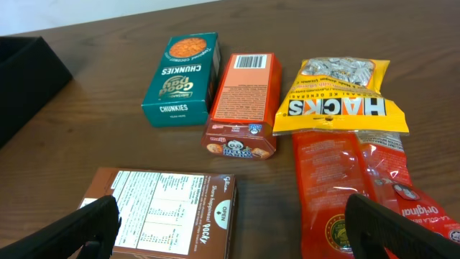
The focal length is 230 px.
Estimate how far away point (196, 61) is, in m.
0.314
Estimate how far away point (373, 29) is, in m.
0.381
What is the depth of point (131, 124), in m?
0.320
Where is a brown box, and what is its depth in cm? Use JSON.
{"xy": [238, 137], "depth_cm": 23.2}
